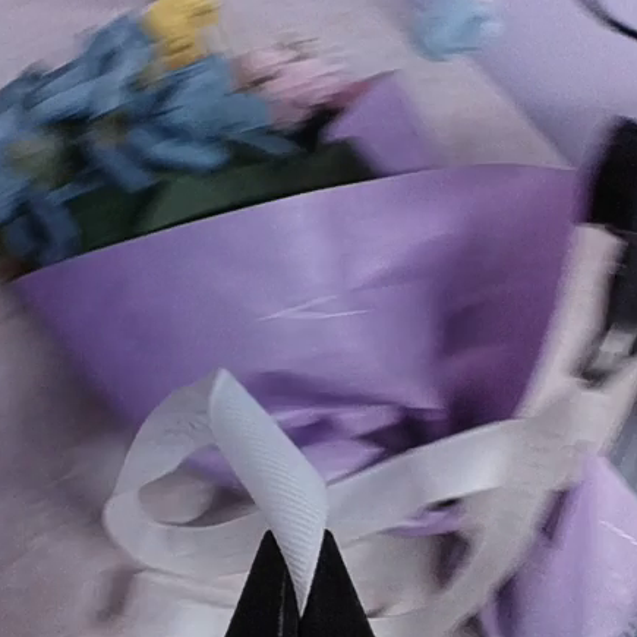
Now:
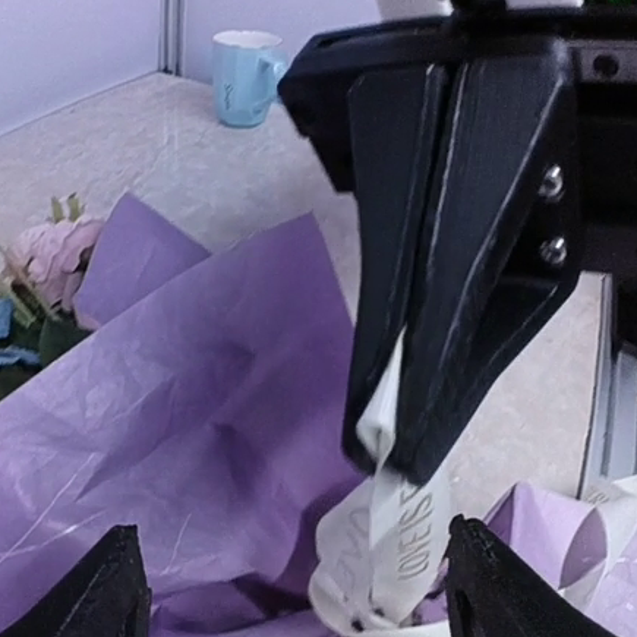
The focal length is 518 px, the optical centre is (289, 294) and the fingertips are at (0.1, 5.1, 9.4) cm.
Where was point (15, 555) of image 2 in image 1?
[288, 318]
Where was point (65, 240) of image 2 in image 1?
[311, 78]
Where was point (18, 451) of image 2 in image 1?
[332, 233]
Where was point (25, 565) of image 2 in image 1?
[291, 329]
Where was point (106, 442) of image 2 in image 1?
[388, 259]
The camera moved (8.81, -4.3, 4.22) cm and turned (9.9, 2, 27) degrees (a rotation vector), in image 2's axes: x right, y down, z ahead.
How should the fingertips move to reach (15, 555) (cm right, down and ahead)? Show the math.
Same point in image 1: (288, 318)
Lens distortion: too large to triangulate
Depth by eye ≈ 12.8 cm
Right of the camera ≈ -8.3 cm
Down from the camera ≈ 7.9 cm
From the fingertips = (right, down, depth) − fingertips = (-8.3, 7.9, 12.8) − (0.1, 5.1, 9.4) = (-8.4, 2.8, 3.4) cm
Would closing now pinch that exact spot? no
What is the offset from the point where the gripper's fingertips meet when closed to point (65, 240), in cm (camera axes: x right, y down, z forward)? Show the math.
Same point in image 1: (311, 78)
Lens distortion: too large to triangulate
Depth by eye ≈ 29.0 cm
Right of the camera ≈ -13.5 cm
Down from the camera ≈ -3.2 cm
From the fingertips = (right, down, depth) − fingertips = (-13.5, -3.2, 29.0) − (0.1, 5.1, 9.4) = (-13.6, -8.3, 19.6) cm
Would closing now pinch that exact spot? no
